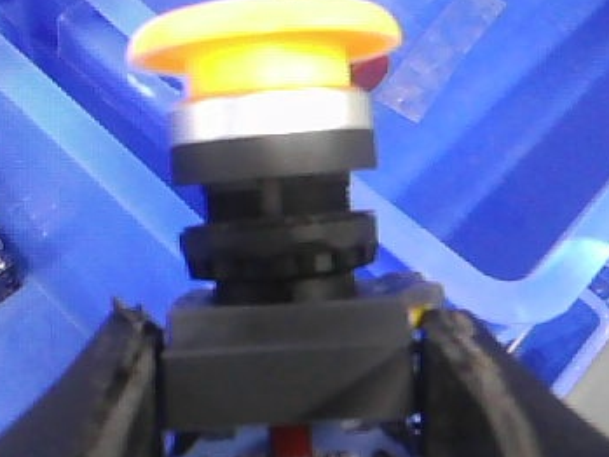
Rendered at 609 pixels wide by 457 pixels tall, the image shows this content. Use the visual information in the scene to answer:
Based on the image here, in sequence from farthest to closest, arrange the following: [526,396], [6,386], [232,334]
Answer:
[6,386] > [232,334] > [526,396]

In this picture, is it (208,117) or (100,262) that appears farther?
(100,262)

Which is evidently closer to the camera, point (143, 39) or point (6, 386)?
point (143, 39)

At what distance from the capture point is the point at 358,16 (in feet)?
0.391

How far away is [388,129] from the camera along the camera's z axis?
0.503 metres

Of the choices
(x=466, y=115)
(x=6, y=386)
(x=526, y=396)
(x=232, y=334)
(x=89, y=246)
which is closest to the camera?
(x=526, y=396)

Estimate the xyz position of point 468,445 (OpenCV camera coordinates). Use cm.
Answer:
(1.7, 2.2, 9.1)

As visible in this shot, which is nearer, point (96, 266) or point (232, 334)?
point (232, 334)

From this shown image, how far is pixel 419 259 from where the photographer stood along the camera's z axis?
28.2 cm

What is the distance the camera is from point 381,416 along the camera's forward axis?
0.112m

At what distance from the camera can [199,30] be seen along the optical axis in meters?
0.113

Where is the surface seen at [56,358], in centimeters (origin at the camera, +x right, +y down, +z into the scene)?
(-11.6, 6.1, 40.5)

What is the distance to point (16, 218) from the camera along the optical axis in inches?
14.85

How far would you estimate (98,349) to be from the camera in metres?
0.100

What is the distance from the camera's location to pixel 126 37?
1.032 feet

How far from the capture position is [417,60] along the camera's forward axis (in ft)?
1.745

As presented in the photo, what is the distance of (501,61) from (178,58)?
17.81 inches

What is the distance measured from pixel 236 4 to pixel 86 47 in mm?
230

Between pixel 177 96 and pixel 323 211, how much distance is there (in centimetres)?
20.8

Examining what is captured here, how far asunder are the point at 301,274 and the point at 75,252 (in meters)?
0.249

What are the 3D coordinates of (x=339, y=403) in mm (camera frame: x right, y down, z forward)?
(4, 22, 111)

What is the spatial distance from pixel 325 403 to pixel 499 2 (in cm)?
50.2

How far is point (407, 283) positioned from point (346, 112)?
1.05 inches
